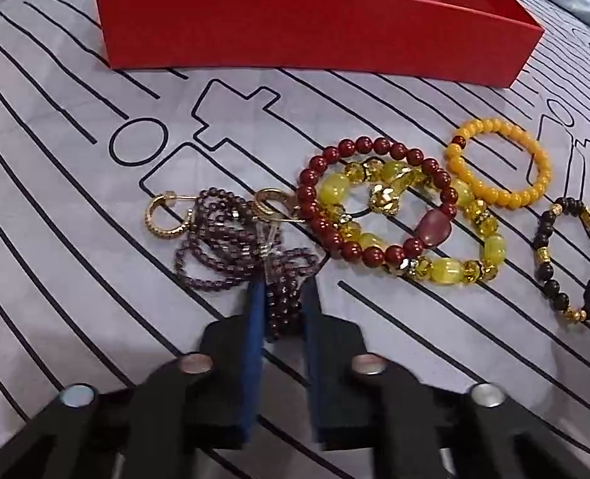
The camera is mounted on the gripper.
Depth of the point at (x=238, y=97) from the viewer, in centimeters? A rough figure will do. Return JSON.
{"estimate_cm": 17}
Depth of the point at (x=485, y=235) from the viewer, in centimeters? A rough figure will do. Return JSON.
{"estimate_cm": 16}
Depth of the point at (x=65, y=177) from the viewer, in centimeters? A rough figure will do. Return JSON.
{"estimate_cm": 14}
